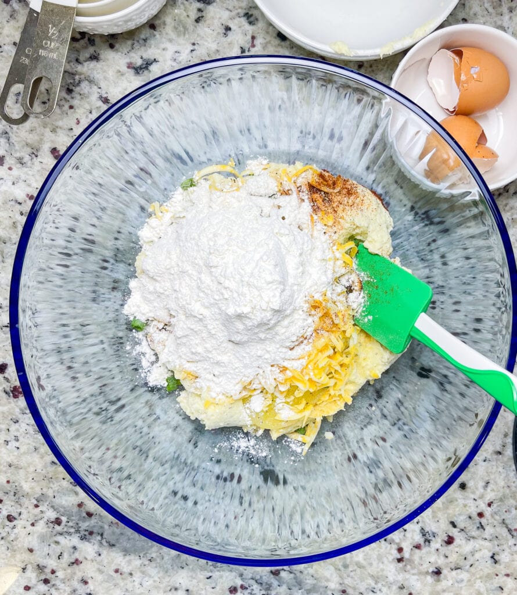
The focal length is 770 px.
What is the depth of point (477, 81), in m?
0.521
